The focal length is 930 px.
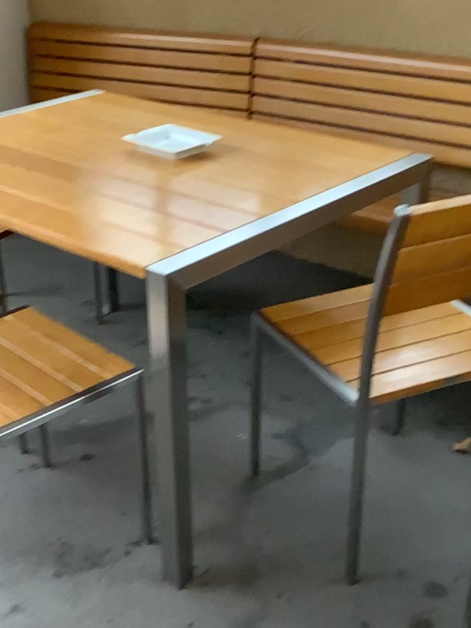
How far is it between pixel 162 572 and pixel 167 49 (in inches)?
88.4

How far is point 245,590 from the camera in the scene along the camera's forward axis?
195 centimetres

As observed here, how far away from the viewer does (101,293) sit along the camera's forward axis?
3.21 meters

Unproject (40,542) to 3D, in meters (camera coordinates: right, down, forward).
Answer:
(-0.45, 0.52, 2.06)

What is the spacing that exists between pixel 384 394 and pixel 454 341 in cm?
21

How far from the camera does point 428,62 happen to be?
3.00 meters

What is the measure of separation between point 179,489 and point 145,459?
375 mm

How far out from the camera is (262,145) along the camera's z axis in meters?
2.35

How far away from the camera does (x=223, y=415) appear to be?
2.60 metres

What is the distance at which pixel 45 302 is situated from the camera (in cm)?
317

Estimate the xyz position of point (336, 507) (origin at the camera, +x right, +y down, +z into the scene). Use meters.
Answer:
(0.25, 0.47, 2.24)

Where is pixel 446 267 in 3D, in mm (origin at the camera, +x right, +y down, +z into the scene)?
(381, -83, 1717)

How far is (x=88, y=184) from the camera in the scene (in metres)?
2.05

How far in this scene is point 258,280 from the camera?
10.9ft

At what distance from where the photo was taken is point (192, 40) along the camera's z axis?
353 cm

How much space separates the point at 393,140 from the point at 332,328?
3.62 feet
